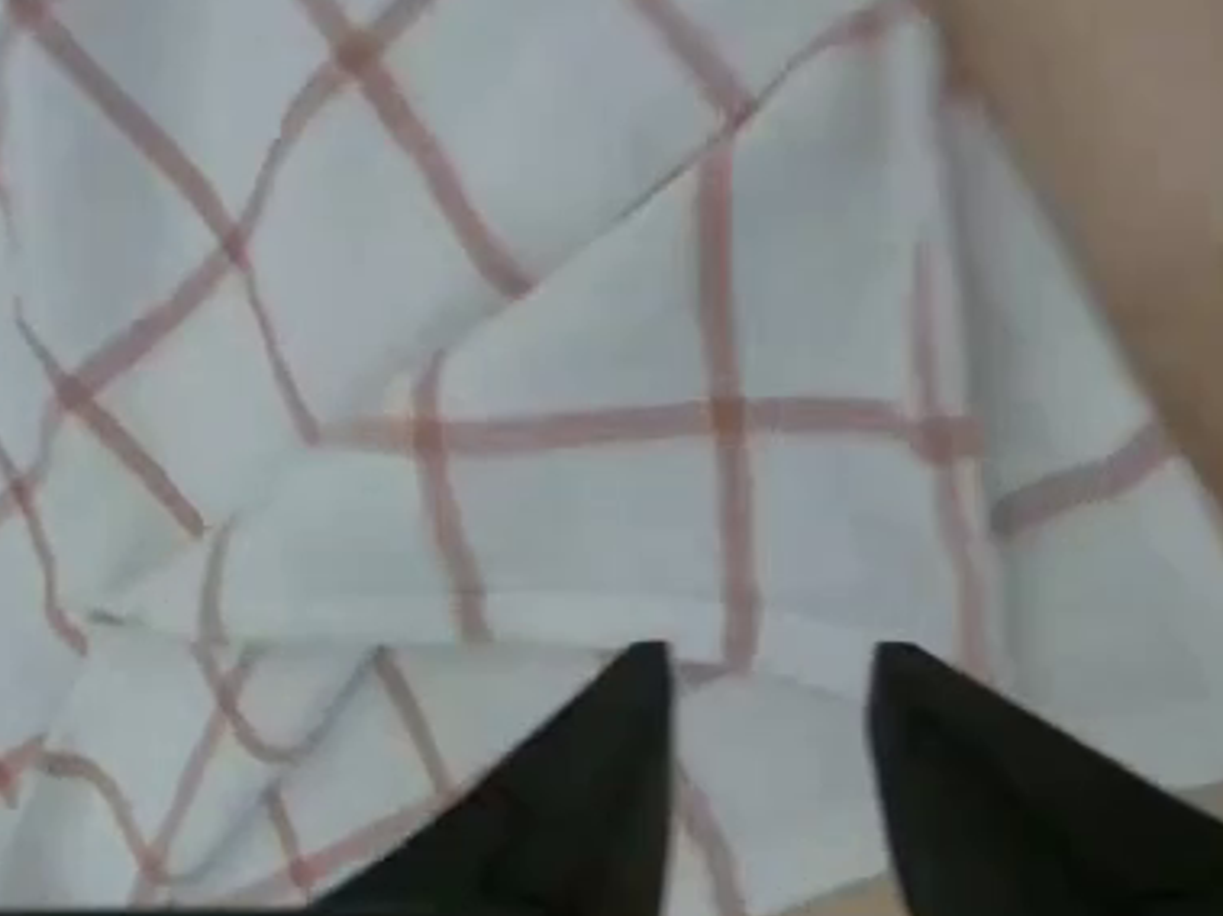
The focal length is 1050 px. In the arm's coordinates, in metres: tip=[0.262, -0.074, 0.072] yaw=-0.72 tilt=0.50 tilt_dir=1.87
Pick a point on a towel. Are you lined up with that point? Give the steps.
Towel: at (388, 317)
Where the gripper would land: (940, 586)
Gap right in the picture ≈ -0.120 m
Gap up in the picture ≈ 0.049 m
Picture right, in the arm's axes = (cos(yaw), sin(yaw)) = (cos(-0.72), sin(-0.72)) = (0.752, -0.659)
Picture up, in the arm's axes = (-sin(yaw), cos(yaw)) = (0.659, 0.752)
Move = gap right × picture right + gap up × picture up = -0.120 × (0.752, -0.659) + 0.049 × (0.659, 0.752) = (-0.058, 0.116) m
New position = tip + move = (0.262, -0.074) + (-0.058, 0.116) = (0.204, 0.042) m
Distance to move = √((-0.058)² + 0.116²) = 0.130 m
Lined up (within 0.02 m)? 0.130 ≥ 0.02, so no
